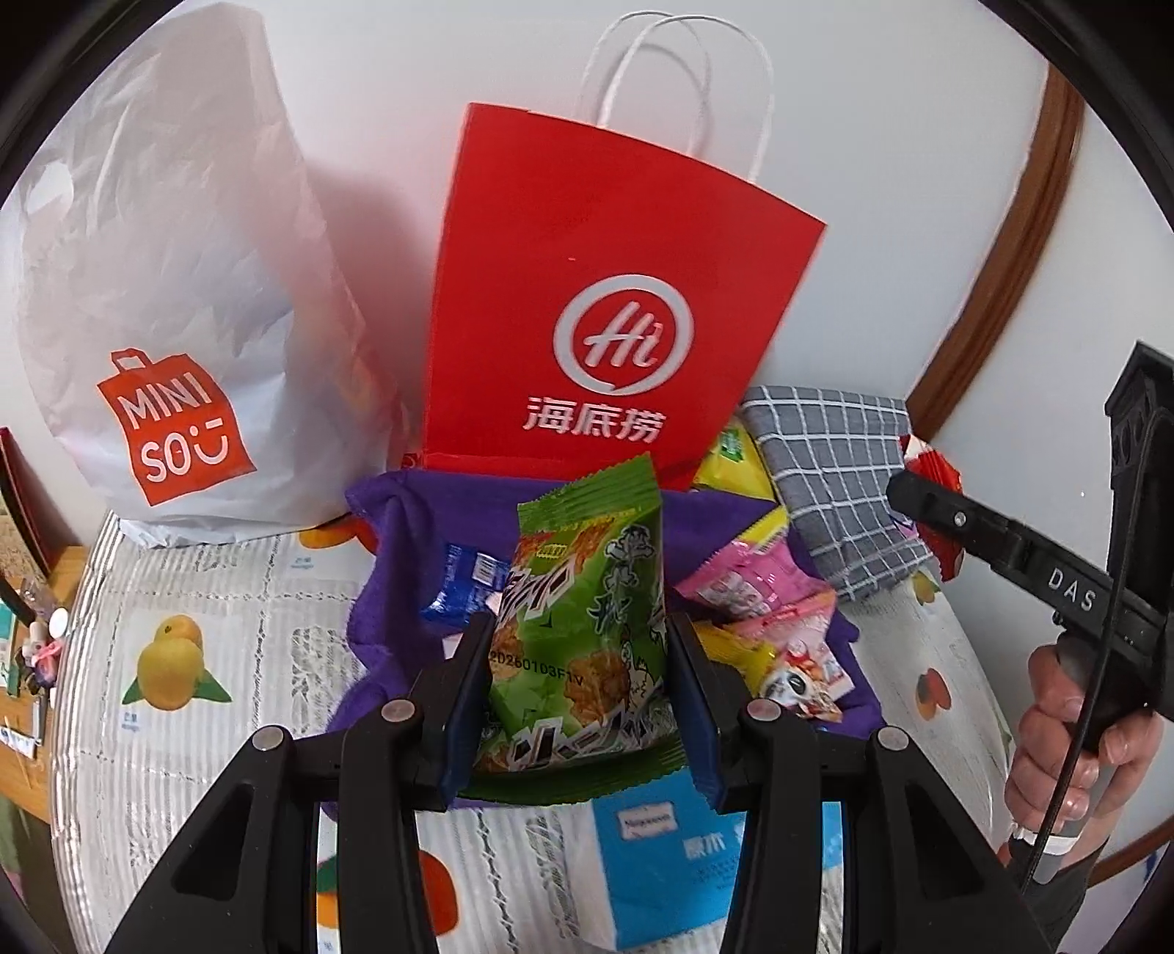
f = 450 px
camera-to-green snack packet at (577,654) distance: 9.2 cm
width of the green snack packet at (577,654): 4.0 cm
